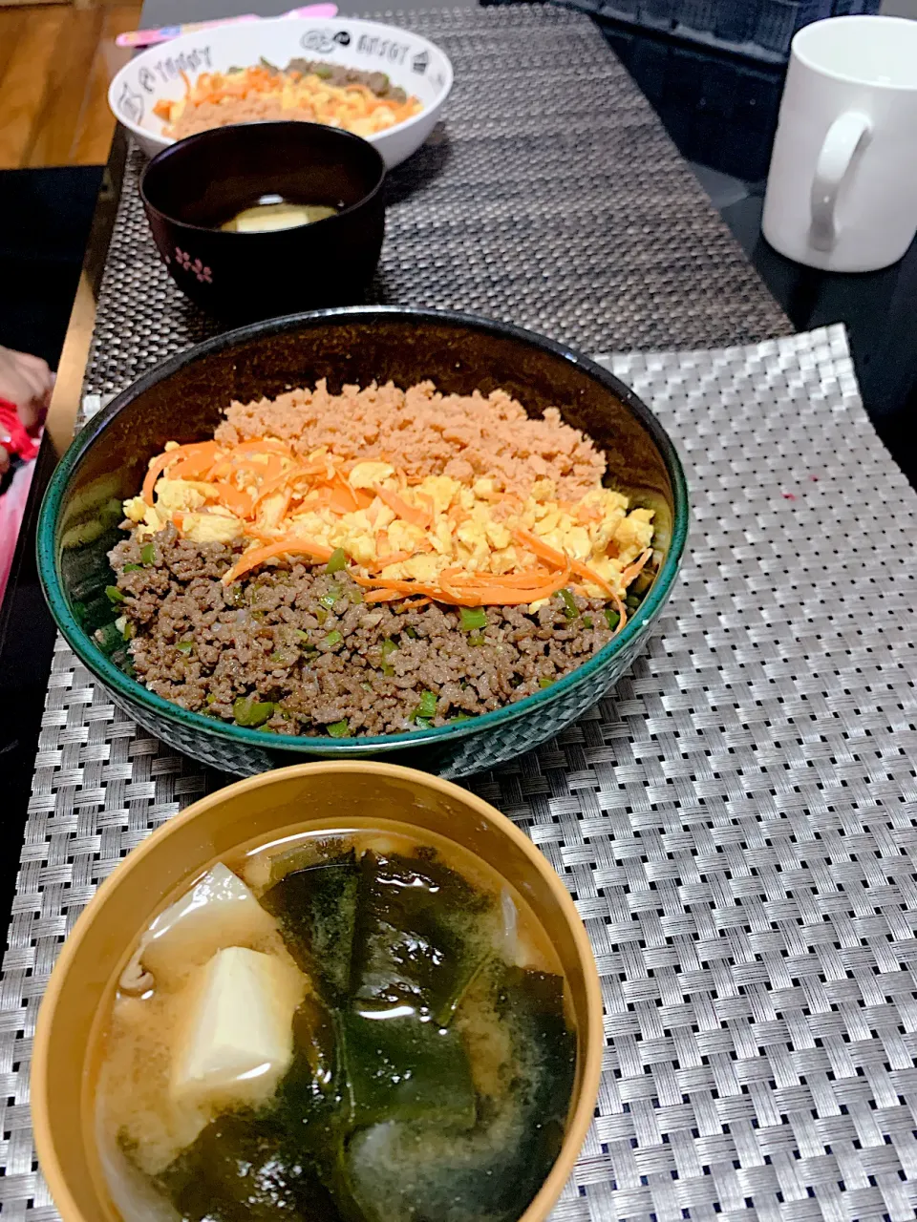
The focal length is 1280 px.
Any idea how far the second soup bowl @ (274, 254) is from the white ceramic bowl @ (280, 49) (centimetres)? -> around 23.9 cm
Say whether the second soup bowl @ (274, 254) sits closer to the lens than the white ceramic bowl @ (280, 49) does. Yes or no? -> yes
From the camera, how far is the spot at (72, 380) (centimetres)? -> around 51.7 cm
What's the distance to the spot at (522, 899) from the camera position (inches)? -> around 12.4 in
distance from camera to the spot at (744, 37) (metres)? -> around 0.765 m
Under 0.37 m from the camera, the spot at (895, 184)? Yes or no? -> no
